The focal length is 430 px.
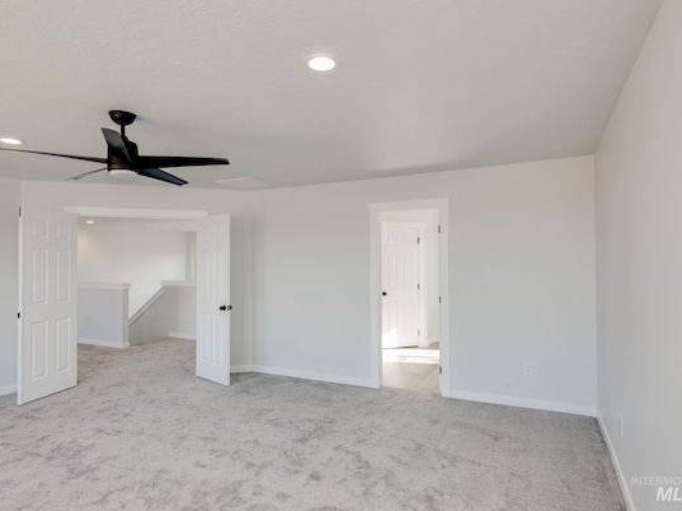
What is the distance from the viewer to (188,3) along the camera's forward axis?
1.47 m

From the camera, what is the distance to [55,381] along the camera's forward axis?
442 cm

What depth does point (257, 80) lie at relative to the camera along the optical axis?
7.00ft

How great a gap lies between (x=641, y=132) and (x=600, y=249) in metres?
1.79

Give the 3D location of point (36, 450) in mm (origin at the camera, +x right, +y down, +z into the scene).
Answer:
(-2271, 1451, 3062)

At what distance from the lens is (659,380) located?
185cm

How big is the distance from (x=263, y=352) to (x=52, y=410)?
230 cm

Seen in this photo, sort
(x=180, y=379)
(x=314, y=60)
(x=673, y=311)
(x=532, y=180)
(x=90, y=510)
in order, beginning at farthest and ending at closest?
(x=180, y=379) > (x=532, y=180) > (x=90, y=510) > (x=314, y=60) > (x=673, y=311)

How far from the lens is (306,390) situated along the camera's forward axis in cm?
461

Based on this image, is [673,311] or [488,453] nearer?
[673,311]

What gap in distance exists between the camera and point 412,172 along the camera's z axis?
4.49 m

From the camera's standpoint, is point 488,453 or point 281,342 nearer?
point 488,453

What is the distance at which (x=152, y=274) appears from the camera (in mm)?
9920

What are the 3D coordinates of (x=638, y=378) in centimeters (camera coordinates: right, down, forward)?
(147, 61, 223)

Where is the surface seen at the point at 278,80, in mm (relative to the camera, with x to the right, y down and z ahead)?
(-324, -893, 2144)

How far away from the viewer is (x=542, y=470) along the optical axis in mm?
2928

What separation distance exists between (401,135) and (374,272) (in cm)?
197

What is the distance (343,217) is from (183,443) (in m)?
2.84

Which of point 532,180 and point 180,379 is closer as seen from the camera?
point 532,180

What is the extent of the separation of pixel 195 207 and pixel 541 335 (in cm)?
405

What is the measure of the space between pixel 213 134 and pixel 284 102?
81 centimetres

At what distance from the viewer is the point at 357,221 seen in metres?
4.88

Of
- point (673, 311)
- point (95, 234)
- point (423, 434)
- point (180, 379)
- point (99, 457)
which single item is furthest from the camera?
point (95, 234)
